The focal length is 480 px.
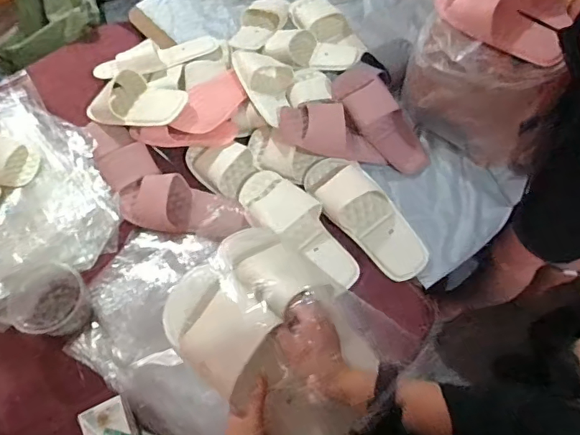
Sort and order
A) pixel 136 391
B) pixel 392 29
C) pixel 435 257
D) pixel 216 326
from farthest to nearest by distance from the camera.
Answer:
pixel 392 29 → pixel 435 257 → pixel 136 391 → pixel 216 326

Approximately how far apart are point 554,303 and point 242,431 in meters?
1.105

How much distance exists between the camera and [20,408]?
2.484 ft

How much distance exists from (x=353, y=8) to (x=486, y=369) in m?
1.063

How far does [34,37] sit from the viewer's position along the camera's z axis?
1.101 m

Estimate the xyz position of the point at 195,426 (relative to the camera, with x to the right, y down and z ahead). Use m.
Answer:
(-0.137, 0.305, 0.711)

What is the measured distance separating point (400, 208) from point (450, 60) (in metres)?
0.271

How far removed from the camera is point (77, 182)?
0.905 m

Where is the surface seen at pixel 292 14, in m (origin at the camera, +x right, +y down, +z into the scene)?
(0.005, -0.456, 1.080)

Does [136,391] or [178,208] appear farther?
[178,208]

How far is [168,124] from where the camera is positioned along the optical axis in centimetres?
88.7

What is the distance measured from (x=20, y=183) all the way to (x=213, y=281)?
53.3cm

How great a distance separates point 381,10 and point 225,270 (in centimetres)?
76.3

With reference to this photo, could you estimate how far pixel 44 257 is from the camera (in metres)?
0.851

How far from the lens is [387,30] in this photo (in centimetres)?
104.8

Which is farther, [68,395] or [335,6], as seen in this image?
[335,6]

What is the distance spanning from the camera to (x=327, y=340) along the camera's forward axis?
1.709 feet

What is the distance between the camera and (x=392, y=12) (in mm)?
1062

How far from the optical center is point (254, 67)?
938mm

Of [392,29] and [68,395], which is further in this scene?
[392,29]

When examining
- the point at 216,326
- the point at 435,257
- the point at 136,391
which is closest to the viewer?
the point at 216,326

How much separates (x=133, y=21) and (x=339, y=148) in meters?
0.610

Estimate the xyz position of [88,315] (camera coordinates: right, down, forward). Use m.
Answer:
(-0.331, 0.160, 0.802)
